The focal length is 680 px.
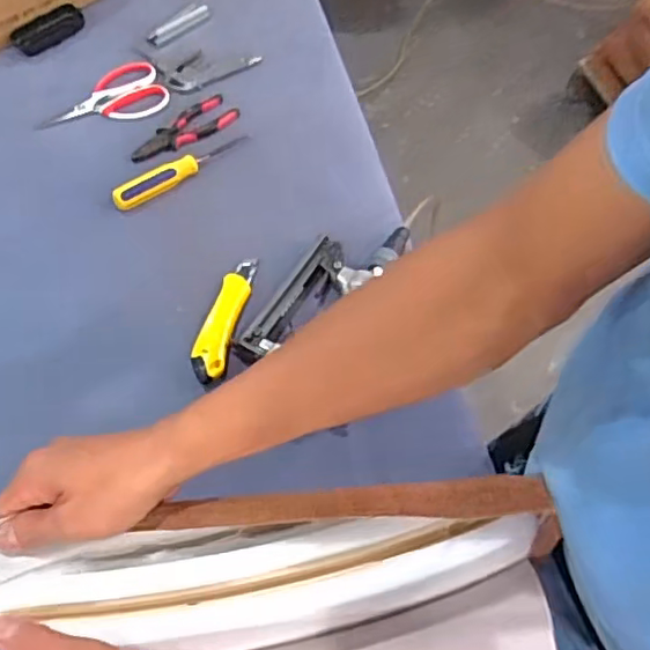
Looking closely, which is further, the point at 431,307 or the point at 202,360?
the point at 202,360

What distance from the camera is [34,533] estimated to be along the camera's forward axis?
1.291ft

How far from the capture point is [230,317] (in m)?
0.737

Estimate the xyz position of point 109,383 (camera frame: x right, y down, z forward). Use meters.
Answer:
(-0.232, 0.062, 0.696)

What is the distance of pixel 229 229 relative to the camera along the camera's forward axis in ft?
2.651

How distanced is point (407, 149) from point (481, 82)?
586mm

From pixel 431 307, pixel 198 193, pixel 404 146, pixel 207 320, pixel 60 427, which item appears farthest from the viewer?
pixel 404 146

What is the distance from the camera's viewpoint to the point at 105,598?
405mm

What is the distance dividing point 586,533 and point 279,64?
0.795 metres

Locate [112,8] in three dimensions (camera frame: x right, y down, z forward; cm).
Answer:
(-32.6, -48.3, 99.0)

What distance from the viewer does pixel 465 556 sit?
0.432 m

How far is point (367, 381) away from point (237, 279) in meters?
0.381

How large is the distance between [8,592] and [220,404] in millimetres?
178

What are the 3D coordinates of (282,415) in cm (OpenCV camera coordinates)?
(-2.8, 5.5, 40.8)

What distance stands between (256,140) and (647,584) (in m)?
0.703

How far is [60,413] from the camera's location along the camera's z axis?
0.675 m

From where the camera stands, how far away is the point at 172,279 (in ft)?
2.490

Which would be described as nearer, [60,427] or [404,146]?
[60,427]

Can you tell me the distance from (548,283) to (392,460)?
1.129 feet

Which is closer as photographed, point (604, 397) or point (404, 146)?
point (604, 397)

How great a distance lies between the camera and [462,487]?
445 millimetres

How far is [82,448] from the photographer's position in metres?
0.400

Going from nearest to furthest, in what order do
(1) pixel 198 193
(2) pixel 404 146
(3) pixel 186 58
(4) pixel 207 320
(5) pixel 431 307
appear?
(5) pixel 431 307, (4) pixel 207 320, (1) pixel 198 193, (3) pixel 186 58, (2) pixel 404 146
